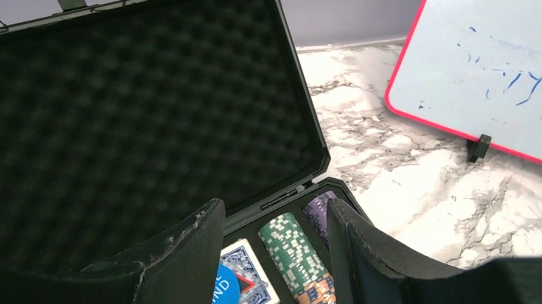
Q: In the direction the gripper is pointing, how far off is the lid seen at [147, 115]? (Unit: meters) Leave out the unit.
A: 0.139
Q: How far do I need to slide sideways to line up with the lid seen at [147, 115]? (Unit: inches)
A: 4.8 left
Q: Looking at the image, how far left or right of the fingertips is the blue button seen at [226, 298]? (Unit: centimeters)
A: 4.7 left
